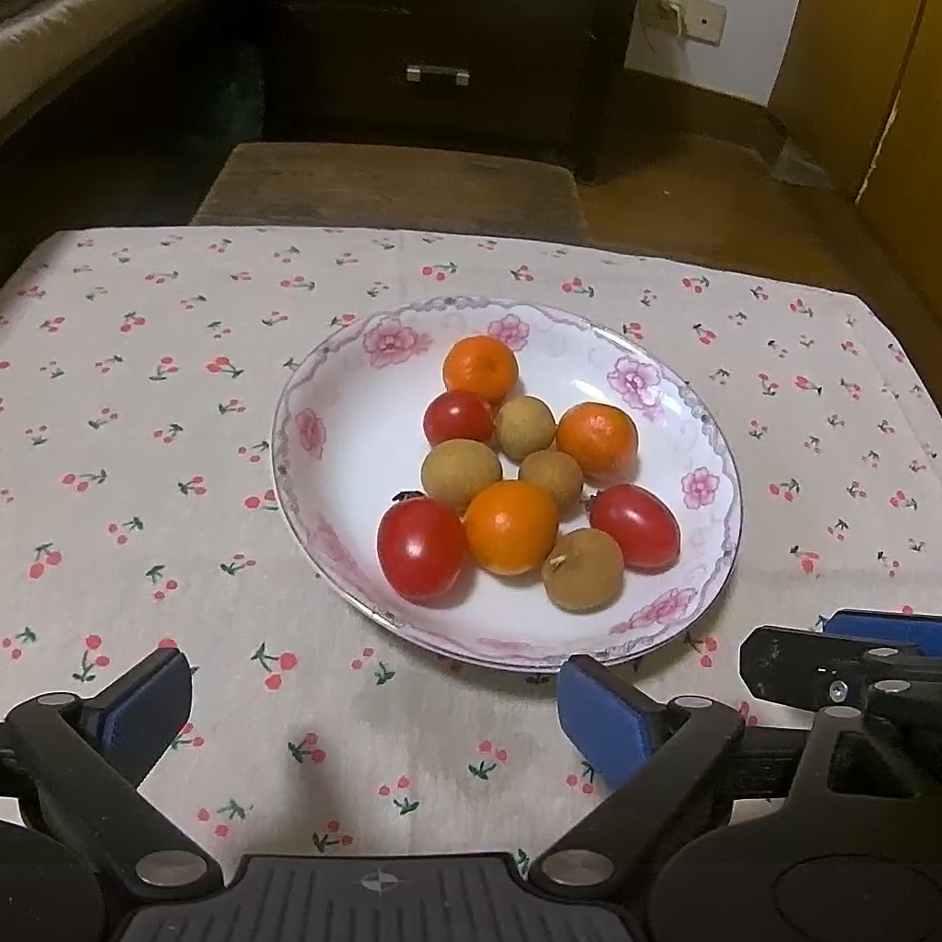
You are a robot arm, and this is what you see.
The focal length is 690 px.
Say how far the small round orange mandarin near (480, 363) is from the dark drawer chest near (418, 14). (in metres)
0.831
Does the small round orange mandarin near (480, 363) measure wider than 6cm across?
no
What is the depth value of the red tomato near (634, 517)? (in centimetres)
24.3
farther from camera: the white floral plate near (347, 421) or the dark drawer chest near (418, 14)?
dark drawer chest
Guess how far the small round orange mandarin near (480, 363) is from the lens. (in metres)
0.288
